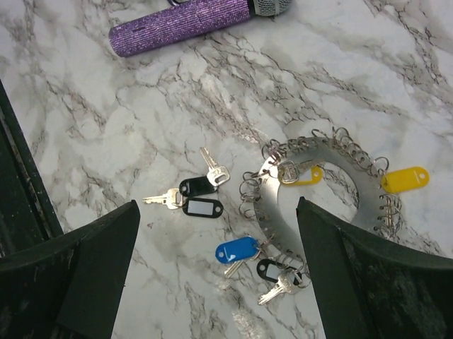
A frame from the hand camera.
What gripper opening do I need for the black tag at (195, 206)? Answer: around 2.1 centimeters
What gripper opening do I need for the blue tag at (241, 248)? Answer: around 2.1 centimeters
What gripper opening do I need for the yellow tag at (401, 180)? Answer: around 2.1 centimeters
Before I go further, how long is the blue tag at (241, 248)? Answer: around 5.0 centimeters
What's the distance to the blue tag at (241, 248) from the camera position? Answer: around 30.6 centimeters
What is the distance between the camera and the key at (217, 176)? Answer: around 32.8 centimeters
